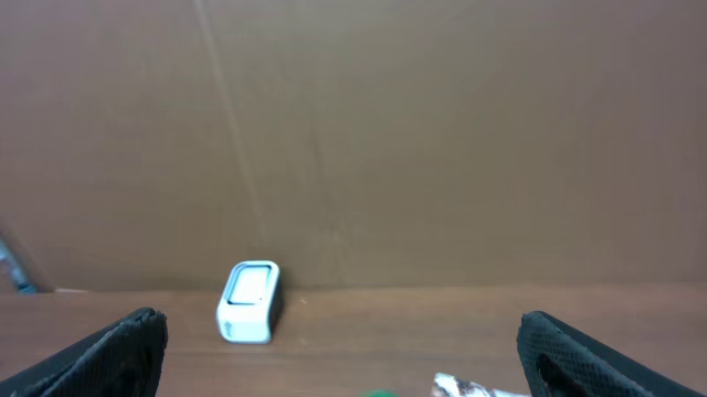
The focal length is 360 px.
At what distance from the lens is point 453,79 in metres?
0.525

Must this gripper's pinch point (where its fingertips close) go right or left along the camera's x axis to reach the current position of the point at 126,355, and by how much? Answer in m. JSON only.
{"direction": "left", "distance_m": 0.050}

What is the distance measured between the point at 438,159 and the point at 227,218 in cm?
41.6

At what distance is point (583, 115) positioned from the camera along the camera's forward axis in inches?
20.43

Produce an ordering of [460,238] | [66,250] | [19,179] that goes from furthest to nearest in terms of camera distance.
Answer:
[66,250] → [19,179] → [460,238]

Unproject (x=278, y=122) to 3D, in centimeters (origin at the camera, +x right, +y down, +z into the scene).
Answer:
(-11.9, -12.3, 59.8)

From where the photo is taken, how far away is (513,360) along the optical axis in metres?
0.508

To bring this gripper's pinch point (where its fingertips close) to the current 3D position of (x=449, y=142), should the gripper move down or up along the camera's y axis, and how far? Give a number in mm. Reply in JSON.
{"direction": "up", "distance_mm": 120}

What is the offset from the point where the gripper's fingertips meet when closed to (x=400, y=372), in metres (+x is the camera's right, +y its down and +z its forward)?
(0.073, 0.221, 0.425)

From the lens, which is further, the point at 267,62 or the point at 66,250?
the point at 66,250

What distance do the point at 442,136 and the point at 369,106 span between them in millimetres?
124

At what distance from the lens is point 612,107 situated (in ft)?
1.669

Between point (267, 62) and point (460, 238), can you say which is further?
point (460, 238)

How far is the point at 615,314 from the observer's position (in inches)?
21.66

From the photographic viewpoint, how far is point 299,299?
2.308ft

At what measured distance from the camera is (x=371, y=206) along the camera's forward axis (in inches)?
25.16

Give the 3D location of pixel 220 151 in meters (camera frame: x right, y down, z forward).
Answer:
(-0.232, -0.080, 0.638)

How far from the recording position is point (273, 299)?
629 mm

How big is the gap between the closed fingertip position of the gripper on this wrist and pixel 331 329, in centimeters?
56.0

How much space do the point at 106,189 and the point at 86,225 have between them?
126mm

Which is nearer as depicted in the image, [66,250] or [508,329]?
[508,329]

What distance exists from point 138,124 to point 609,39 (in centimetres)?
75.0

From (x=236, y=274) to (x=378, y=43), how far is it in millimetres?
468

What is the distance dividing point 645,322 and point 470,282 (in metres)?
0.261

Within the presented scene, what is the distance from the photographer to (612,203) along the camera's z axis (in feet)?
1.870

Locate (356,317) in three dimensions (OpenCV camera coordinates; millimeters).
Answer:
(11, 214, 635)

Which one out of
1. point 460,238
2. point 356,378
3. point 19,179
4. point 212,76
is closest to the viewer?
point 356,378
